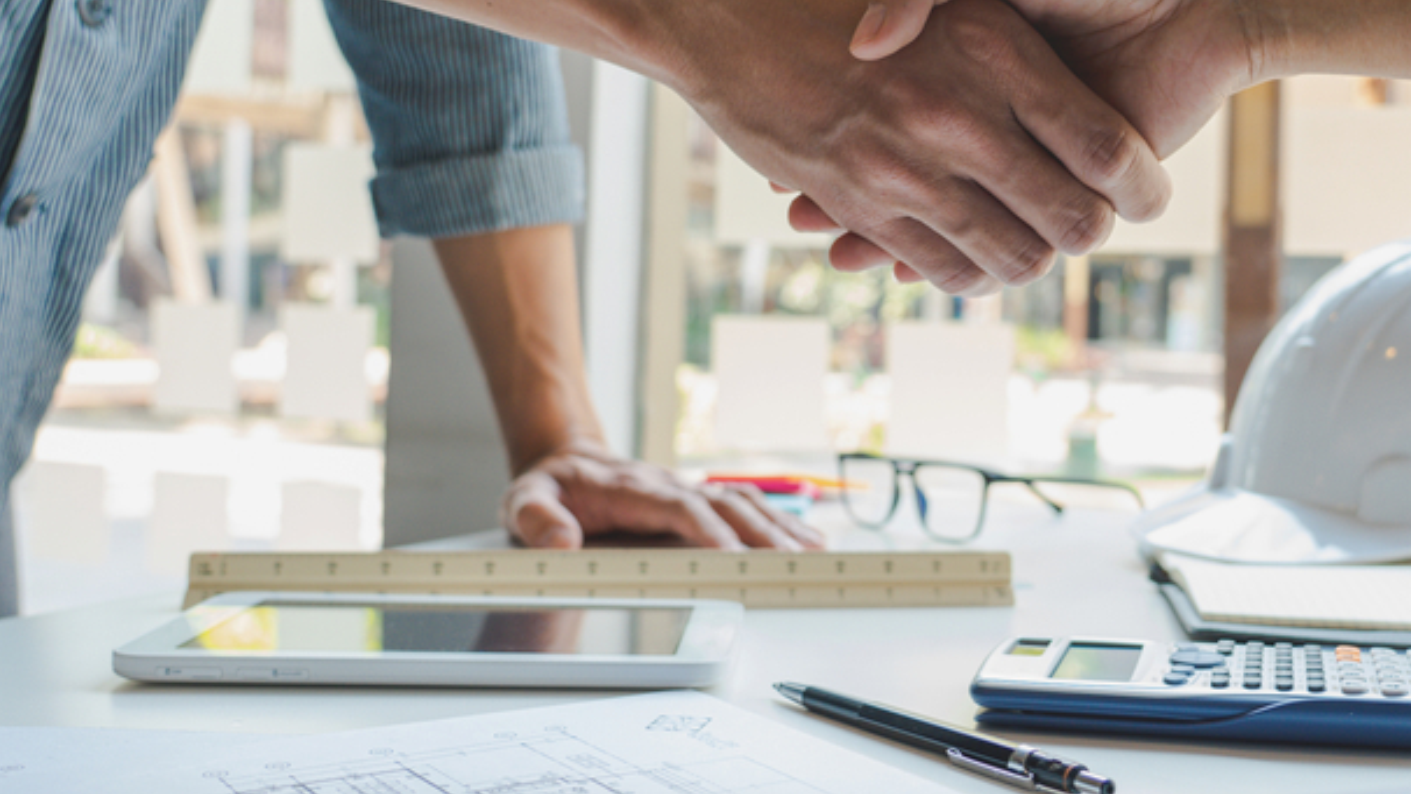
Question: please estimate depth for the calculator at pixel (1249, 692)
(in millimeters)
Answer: 509 mm

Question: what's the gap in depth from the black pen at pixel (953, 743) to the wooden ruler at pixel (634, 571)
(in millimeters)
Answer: 226 mm

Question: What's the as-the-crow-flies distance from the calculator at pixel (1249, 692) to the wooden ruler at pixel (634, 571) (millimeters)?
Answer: 289 mm

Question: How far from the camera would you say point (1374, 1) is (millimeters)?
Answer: 675 mm

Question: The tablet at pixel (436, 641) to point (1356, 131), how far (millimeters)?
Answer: 720 mm

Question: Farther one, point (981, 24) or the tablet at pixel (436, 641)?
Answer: point (981, 24)

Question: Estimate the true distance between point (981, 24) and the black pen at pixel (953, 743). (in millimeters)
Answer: 348 mm

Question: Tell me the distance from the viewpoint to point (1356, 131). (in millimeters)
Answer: 1115 mm

